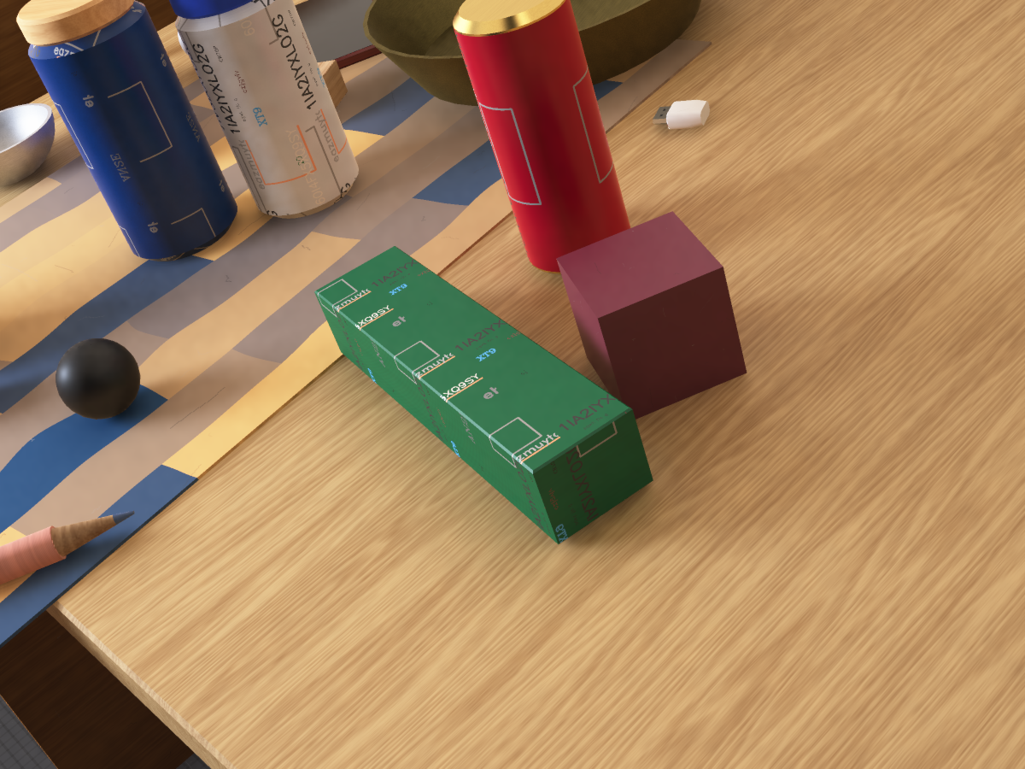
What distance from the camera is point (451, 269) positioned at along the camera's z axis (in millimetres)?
688

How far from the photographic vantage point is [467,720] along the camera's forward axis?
0.450m

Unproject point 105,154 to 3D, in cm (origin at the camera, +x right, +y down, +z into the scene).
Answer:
(-22.4, -12.7, 73.6)

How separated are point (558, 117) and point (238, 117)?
224 mm

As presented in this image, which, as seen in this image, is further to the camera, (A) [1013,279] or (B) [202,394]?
(B) [202,394]

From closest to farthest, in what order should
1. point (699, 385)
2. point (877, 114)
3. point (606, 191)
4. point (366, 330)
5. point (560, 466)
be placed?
point (560, 466) → point (699, 385) → point (366, 330) → point (606, 191) → point (877, 114)

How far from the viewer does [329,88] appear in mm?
888

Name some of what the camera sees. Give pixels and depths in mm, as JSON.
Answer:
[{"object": "block", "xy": [653, 314], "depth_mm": 526}, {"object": "ball", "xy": [97, 378], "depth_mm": 638}]

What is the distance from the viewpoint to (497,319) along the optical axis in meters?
0.566

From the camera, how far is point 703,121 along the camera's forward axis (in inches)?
28.83

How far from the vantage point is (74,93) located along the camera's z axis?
2.344 feet

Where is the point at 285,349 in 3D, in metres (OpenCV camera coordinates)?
(-0.113, -0.018, 0.669)

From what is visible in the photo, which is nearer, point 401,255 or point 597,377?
point 597,377

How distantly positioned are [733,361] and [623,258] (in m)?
0.062

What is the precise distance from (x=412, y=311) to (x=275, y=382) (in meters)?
0.096

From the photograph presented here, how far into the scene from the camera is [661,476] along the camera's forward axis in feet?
1.702

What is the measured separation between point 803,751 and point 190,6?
1.649 feet

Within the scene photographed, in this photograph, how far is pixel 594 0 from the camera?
90.6 centimetres
